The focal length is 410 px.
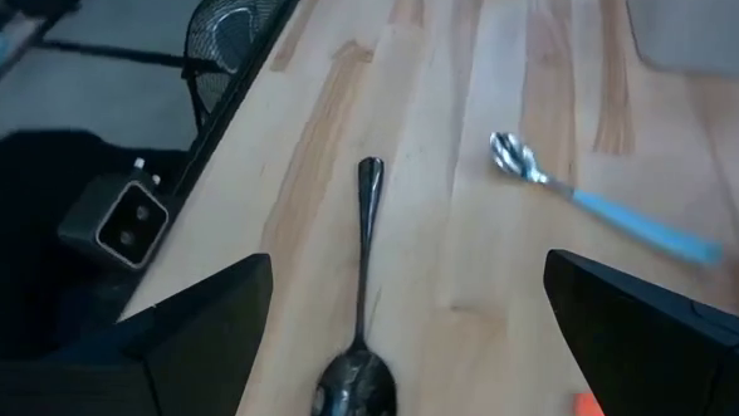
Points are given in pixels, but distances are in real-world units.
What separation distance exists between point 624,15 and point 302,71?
0.314 m

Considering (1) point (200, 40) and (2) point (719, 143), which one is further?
(1) point (200, 40)

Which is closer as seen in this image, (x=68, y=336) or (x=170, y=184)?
(x=68, y=336)

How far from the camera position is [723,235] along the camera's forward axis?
25.9 cm

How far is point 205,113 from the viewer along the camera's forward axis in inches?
47.55

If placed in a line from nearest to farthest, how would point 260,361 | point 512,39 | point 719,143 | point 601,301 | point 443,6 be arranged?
point 601,301 < point 260,361 < point 719,143 < point 512,39 < point 443,6

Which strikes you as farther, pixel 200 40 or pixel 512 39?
pixel 200 40

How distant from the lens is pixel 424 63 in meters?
0.363

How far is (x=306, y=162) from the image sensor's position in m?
0.311

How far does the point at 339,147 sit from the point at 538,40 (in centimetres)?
21.6

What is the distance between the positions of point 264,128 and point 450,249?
0.582ft

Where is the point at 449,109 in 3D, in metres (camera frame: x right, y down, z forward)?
(0.065, -0.080, 0.331)

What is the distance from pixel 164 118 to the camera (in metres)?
1.486

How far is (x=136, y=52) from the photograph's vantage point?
1706 mm

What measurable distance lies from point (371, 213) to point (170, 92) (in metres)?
1.549

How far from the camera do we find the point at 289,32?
398mm

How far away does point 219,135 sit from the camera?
0.331 metres

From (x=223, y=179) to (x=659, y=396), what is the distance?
29.0 cm

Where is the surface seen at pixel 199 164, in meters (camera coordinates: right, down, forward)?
(-0.130, -0.034, 0.315)

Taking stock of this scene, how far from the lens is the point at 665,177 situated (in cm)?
28.5

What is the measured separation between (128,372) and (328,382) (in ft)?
0.572

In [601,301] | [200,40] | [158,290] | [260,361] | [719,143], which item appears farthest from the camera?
[200,40]

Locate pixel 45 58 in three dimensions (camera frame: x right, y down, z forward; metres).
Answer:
(-1.352, -0.625, 1.721)
